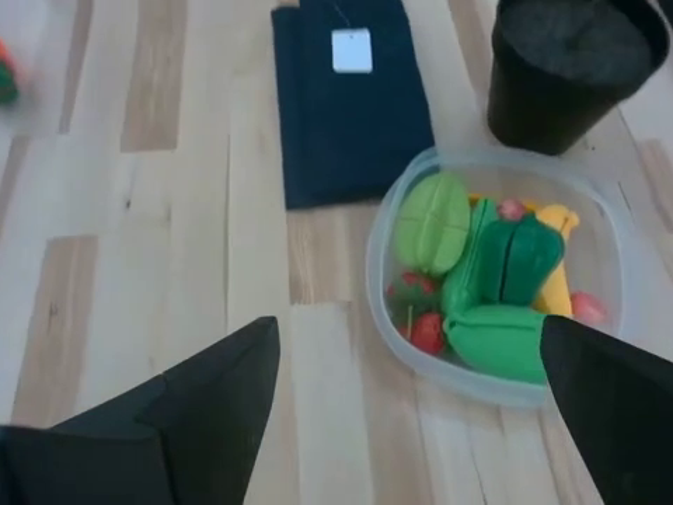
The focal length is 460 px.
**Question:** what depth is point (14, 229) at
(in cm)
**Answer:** 35.8

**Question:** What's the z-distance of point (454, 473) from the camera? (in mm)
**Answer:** 278

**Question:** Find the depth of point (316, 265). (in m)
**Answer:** 0.340

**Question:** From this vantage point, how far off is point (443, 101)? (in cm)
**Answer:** 40.7

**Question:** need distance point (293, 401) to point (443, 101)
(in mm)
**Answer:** 286

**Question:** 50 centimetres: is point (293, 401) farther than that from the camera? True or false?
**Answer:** False.

